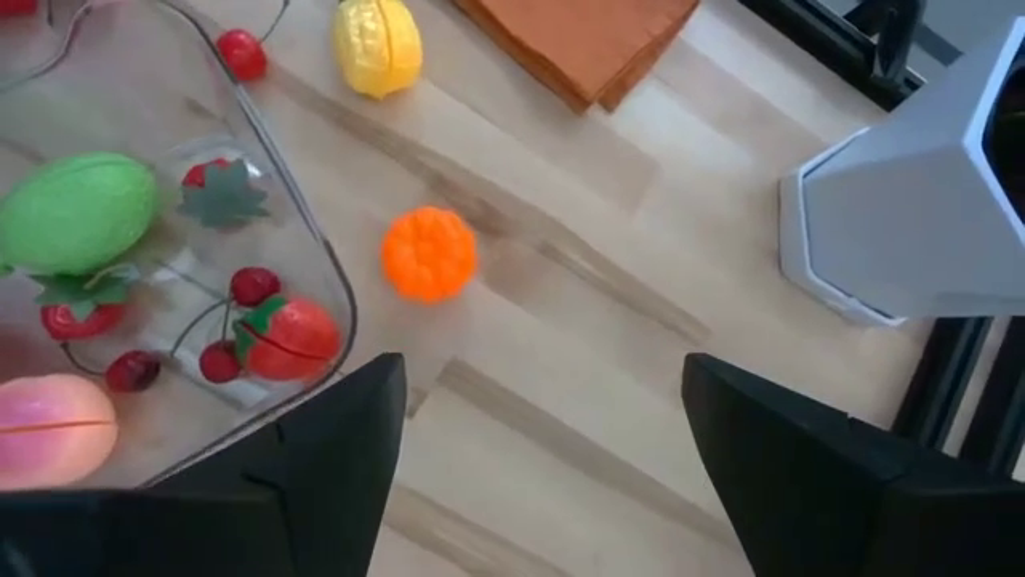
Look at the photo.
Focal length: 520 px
Judging by the image, how wide do you think the small orange fruit at (430,254) is? Tell me briefly.
Measured across, the small orange fruit at (430,254) comes to 51 millimeters.
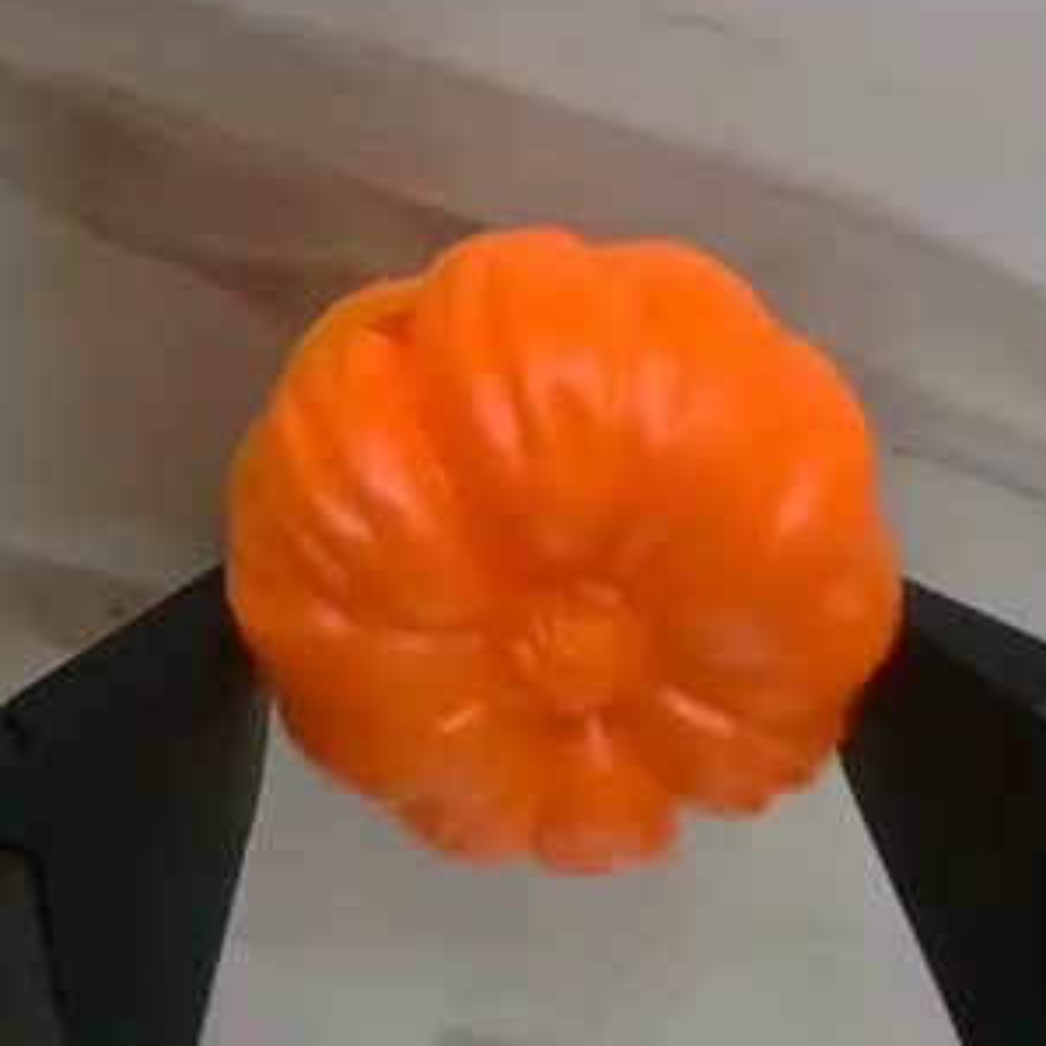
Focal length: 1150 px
Judging by the image, how wide do you think the orange toy pumpkin is? Tell me briefly.
Measured across, the orange toy pumpkin comes to 49 millimeters.
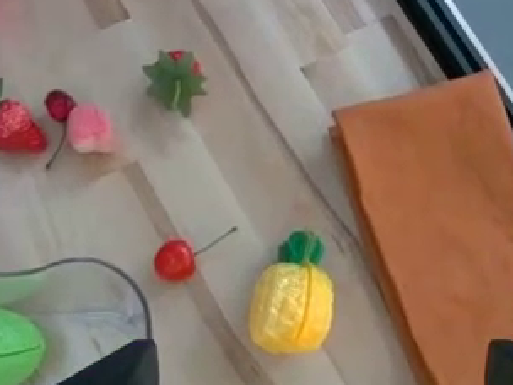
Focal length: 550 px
Judging by the image, how wide do you think the yellow pineapple is? Tell me briefly.
Measured across, the yellow pineapple comes to 48 millimeters.
